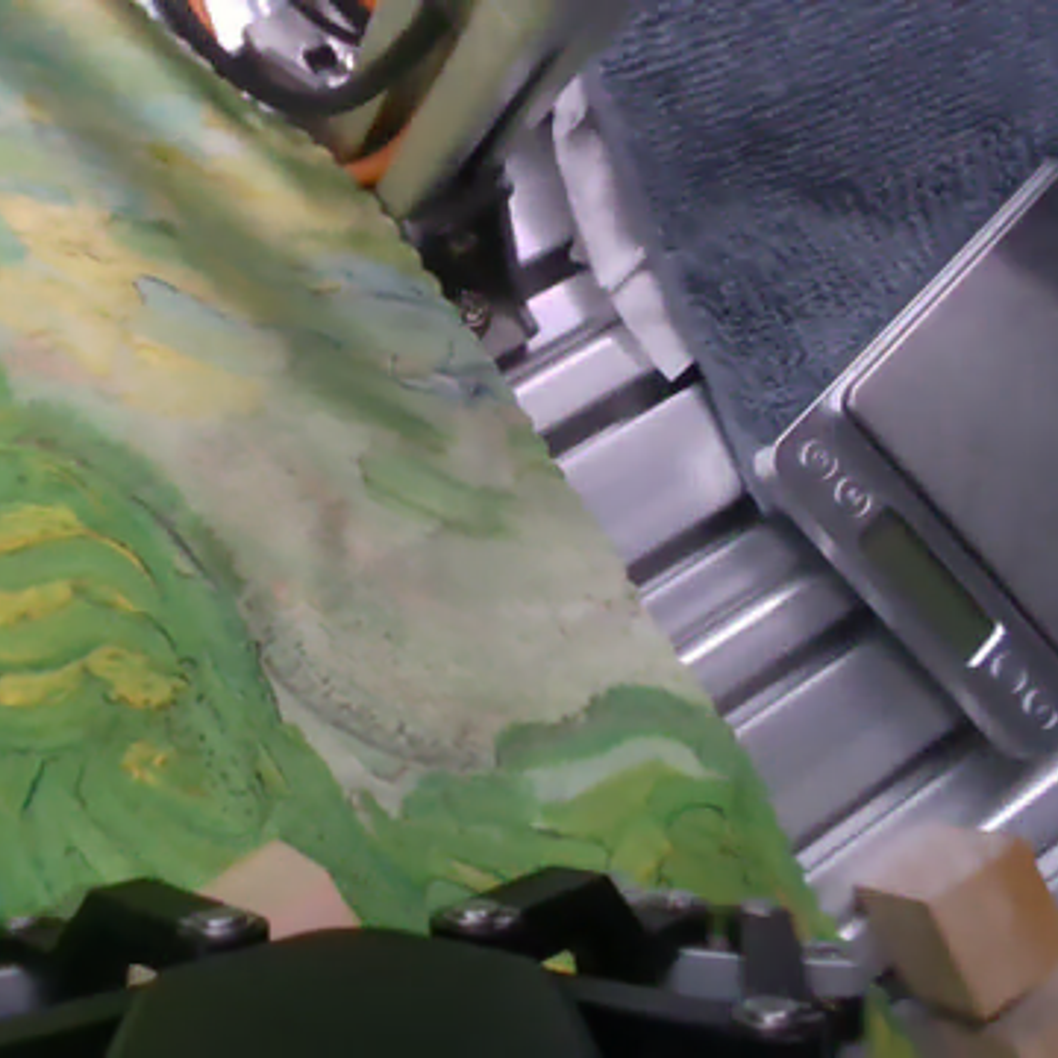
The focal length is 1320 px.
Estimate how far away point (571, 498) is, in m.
0.31
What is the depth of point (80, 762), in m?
0.29
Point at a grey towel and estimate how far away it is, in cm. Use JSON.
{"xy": [830, 130], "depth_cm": 33.4}
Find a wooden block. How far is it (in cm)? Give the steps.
Pixel: (962, 909)
Endpoints: (895, 966), (1035, 869)
Size in pixels = sqrt((1035 - 895)^2 + (966 - 869)^2) = 170 px
Actual size ≈ 4.1 cm
Depth = focal length * actual size / size in pixels = 1320 * 4.1 / 170 = 31.8 cm
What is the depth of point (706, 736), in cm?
32.3
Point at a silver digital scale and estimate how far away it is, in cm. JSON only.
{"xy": [1033, 456], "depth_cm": 33.4}
